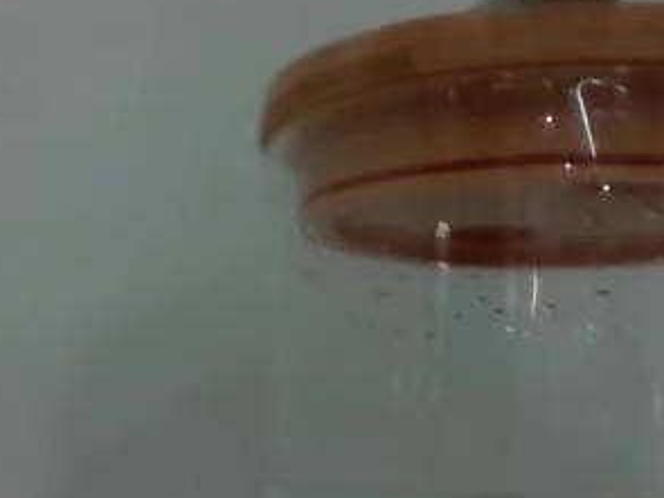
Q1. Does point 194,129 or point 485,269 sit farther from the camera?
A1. Point 194,129.

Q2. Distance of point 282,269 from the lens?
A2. About 39.8 centimeters.

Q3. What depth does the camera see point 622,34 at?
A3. About 28.5 centimeters.

